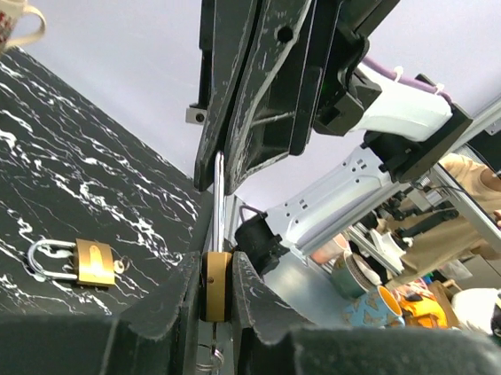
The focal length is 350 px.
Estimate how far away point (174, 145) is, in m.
0.843
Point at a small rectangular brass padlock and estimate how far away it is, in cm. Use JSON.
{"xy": [94, 265], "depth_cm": 46.2}
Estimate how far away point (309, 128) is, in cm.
20.2
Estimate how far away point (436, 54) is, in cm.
68.9
